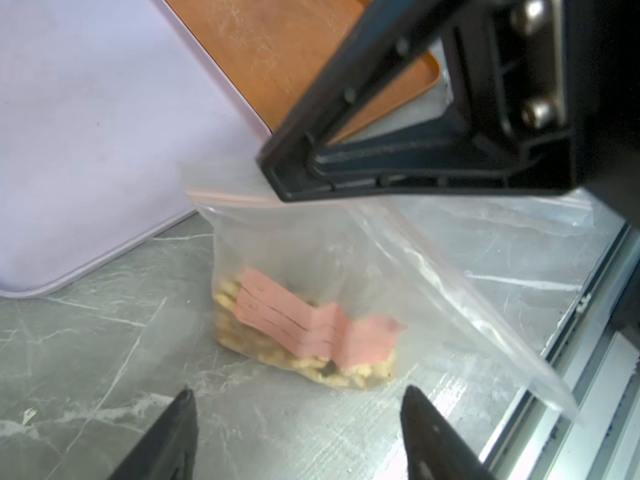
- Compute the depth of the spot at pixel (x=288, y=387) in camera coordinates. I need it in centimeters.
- 22.3 cm
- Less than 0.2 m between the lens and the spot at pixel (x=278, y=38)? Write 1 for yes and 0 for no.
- 0
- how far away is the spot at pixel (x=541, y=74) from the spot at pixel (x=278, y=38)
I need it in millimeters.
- 342 mm
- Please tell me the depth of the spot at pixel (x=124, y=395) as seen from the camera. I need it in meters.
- 0.201 m
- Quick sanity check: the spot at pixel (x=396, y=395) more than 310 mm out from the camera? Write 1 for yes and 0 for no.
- 0
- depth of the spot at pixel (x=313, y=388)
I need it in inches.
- 8.9 in
